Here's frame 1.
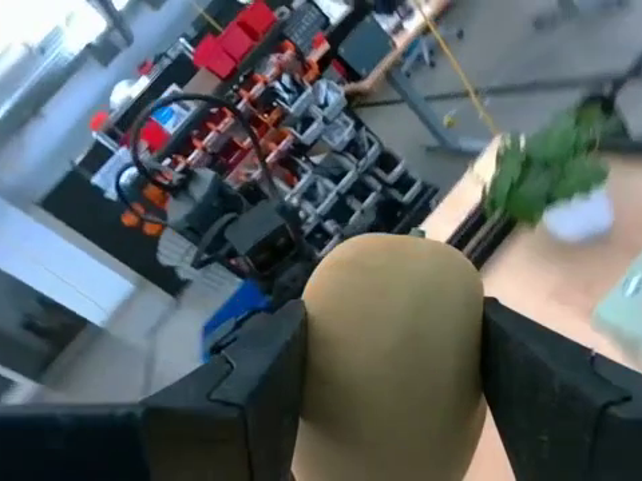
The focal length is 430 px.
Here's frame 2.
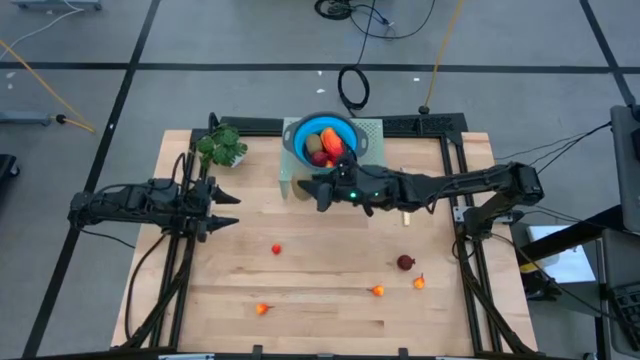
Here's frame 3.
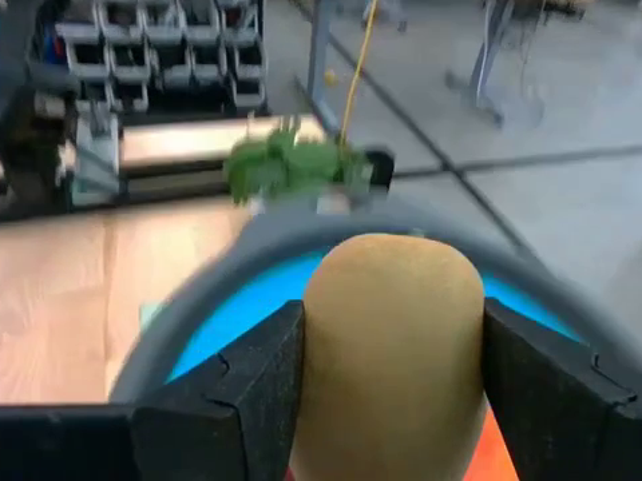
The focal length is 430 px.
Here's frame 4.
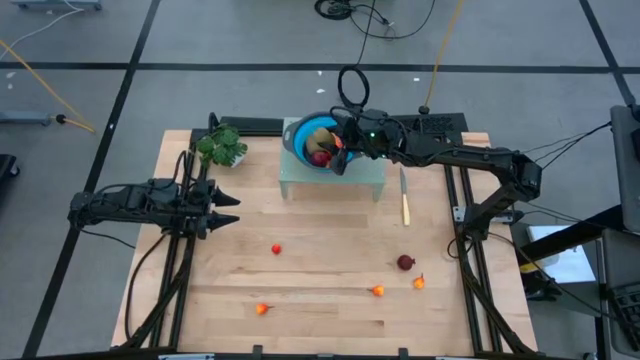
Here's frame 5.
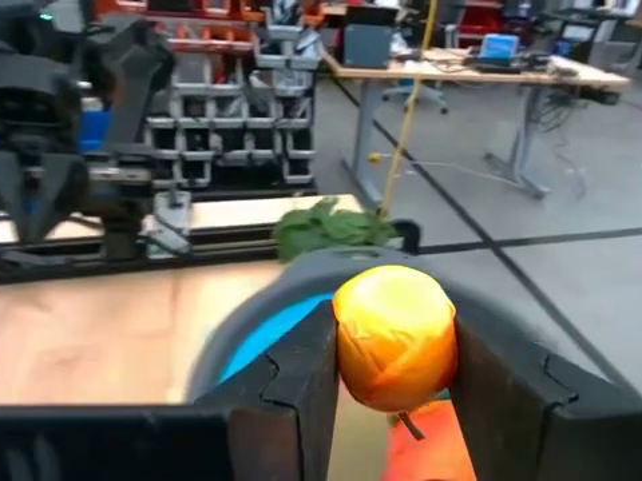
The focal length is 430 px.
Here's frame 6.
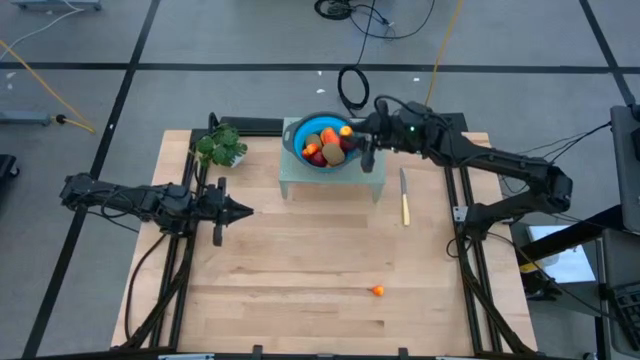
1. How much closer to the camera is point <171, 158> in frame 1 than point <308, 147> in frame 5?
0.32m
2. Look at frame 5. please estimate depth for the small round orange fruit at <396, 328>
about 0.09m
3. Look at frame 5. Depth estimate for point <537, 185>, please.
about 2.88m
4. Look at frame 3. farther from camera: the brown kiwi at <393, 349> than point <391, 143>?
no
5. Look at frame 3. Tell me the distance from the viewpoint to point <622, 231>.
about 1.97m
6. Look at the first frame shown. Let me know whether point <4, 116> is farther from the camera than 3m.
yes
